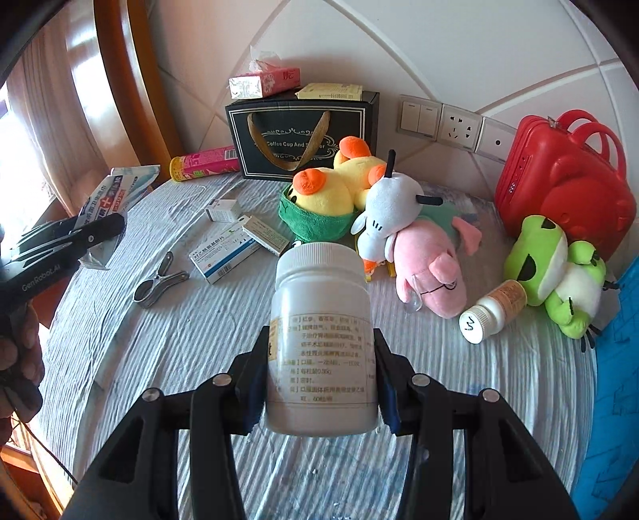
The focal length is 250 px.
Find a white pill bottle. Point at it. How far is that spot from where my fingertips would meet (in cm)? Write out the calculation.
Where the fingertips would meet: at (320, 339), depth ≈ 12.9 cm
White pill bottle: at (322, 391), depth ≈ 7.5 cm
Forward = object depth - fingertip depth = 7.5 - 12.9 = -5.4 cm
Right of the fingertips ≈ 0.0 cm
Down from the fingertips ≈ 0.3 cm
Distance = √(forward² + right² + down²) = √((-5.4)² + 0.0² + 0.3²) = 5.4 cm
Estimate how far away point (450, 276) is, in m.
0.234
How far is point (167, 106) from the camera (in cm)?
48.1
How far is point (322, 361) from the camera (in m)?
0.080
